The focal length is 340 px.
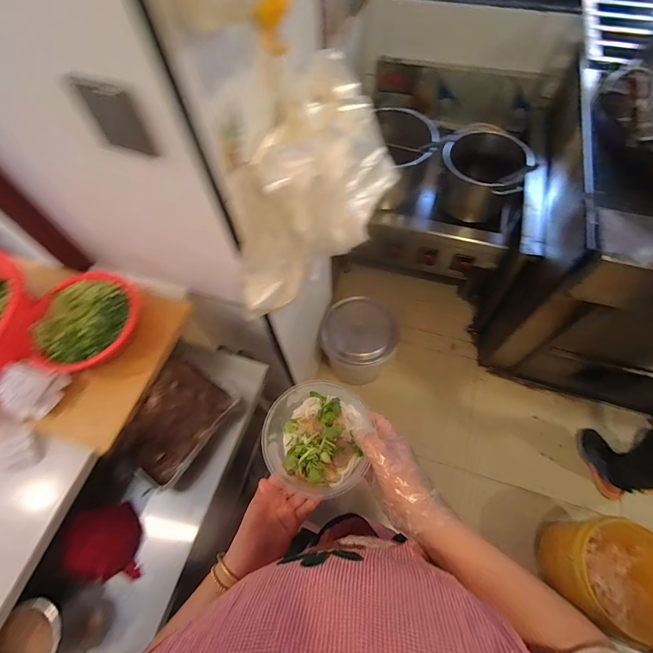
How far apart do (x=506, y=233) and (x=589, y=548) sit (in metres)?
1.11

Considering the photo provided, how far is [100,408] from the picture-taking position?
60.7cm

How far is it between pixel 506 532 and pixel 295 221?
133.8cm

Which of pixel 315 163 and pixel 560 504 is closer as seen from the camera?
pixel 315 163

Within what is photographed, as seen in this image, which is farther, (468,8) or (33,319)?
(468,8)

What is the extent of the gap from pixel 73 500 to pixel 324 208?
65.3cm

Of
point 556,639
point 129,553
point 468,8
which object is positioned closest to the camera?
point 556,639

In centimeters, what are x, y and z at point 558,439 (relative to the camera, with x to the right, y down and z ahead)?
(93.2, 45.3, 138.5)

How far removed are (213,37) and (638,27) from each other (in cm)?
127.3

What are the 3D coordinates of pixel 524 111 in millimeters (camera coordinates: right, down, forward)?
(824, -896, 1432)

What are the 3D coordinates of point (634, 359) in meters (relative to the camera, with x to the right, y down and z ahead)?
(1.086, 0.116, 1.215)

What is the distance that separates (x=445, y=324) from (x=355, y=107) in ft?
4.18

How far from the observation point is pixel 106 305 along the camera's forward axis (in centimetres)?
66.6

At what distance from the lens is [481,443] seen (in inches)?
55.18

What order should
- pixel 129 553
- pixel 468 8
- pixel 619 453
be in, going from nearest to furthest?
pixel 129 553, pixel 619 453, pixel 468 8

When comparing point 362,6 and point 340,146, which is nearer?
point 340,146

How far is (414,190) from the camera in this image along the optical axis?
1.48m

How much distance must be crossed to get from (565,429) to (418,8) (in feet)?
5.90

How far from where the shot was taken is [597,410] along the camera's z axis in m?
1.51

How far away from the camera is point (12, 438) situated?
583mm

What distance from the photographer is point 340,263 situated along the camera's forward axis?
5.348 feet

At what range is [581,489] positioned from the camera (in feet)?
4.25

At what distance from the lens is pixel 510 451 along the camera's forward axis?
1386 millimetres
